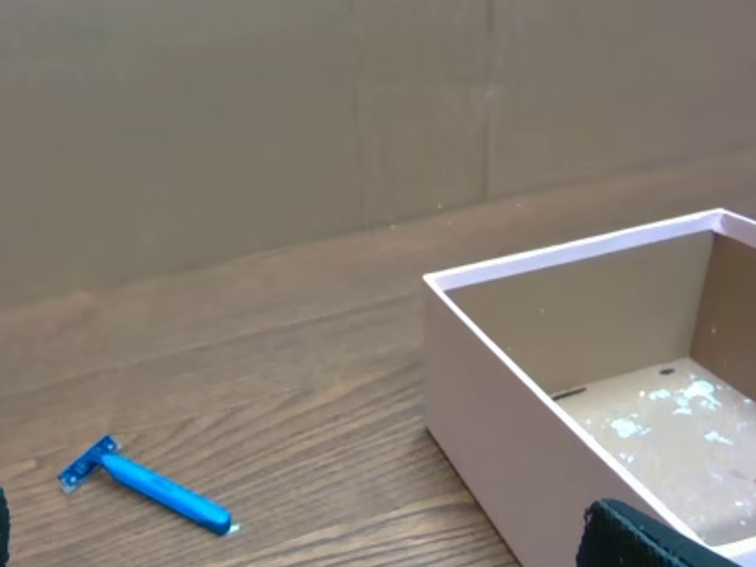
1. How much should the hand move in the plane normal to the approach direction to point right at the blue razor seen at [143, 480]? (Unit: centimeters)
8.3cm to the left / 16.2cm down
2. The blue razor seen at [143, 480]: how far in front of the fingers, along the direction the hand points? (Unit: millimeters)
189mm
